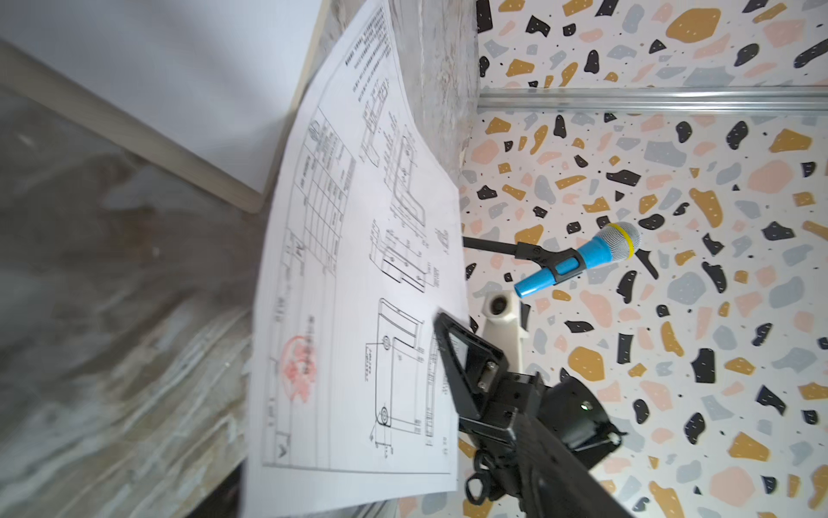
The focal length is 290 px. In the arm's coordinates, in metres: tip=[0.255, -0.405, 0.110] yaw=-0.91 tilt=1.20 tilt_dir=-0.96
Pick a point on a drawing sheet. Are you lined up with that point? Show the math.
Drawing sheet: at (363, 339)
Going straight down, the gripper lands at: (193, 356)
Error right in the image: about 0.055 m
Error up in the image: about -0.022 m (as if seen from straight overhead; perspective puts the point's pixel above the landing spot)
Image right, in the arm's axes = (cos(yaw), sin(yaw)) = (cos(-0.91), sin(-0.91)) = (0.614, -0.790)
Image up, in the arm's axes = (-sin(yaw), cos(yaw)) = (0.790, 0.614)
Move = error right * image right + error up * image up = 0.055 * (0.614, -0.790) + (-0.022) * (0.790, 0.614) = (0.016, -0.057) m
Target = tip + move = (0.255, -0.405) + (0.016, -0.057) = (0.271, -0.462) m
Distance to move = sqrt(0.016^2 + (-0.057)^2) = 0.059 m
Lined up (within 0.02 m)? 0.059 >= 0.02, so no
